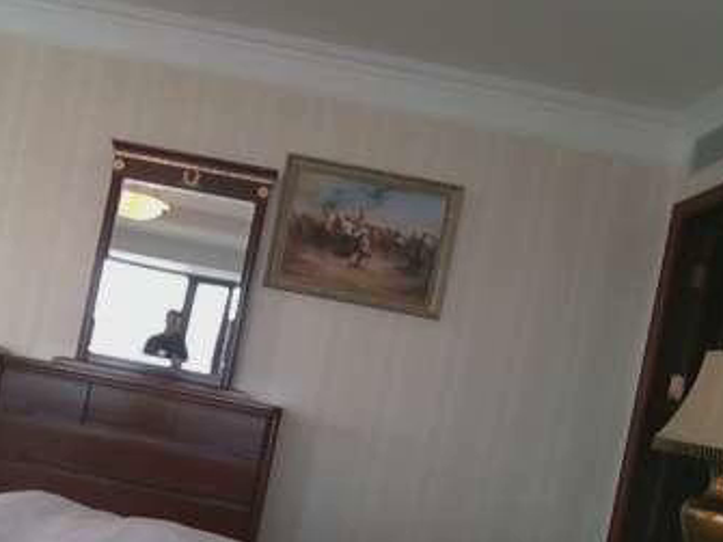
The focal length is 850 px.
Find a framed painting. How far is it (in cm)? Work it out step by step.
Location: (365, 234)
Endpoints: (278, 220), (450, 252)
Apparent size = sqrt((450 - 278)^2 + (252 - 220)^2) = 175 px
True size: about 77.0 cm
Distance from the camera = focal length * true size / apparent size = 850 * 77.0 / 175 = 374.0 cm
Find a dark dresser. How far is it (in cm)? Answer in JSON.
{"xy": [111, 439], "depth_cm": 328.0}
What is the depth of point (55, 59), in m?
3.74
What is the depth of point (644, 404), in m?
3.64
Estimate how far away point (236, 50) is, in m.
3.75
